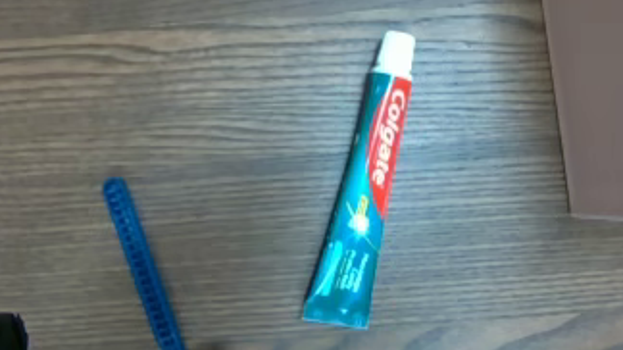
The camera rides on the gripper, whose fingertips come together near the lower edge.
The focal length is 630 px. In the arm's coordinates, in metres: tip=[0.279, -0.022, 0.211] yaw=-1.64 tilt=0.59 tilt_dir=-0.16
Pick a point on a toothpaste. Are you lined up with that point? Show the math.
Toothpaste: at (366, 193)
Going straight down, the gripper lands at: (308, 251)
Offset right in the picture ≈ 0.028 m
Offset up in the picture ≈ 0.029 m
Picture right, in the arm's axes = (cos(yaw), sin(yaw)) = (cos(-1.64), sin(-1.64)) = (-0.069, -0.998)
Picture up, in the arm's axes = (-sin(yaw), cos(yaw)) = (0.998, -0.069)
Move = offset right * picture right + offset up * picture up = 0.028 * (-0.069, -0.998) + 0.029 * (0.998, -0.069) = (0.027, -0.030) m
Goal = tip + move = (0.279, -0.022) + (0.027, -0.030) = (0.306, -0.052) m
Distance to move = sqrt(0.027^2 + (-0.030)^2) = 0.040 m
Lined up (within 0.02 m)? 0.040 >= 0.02, so no
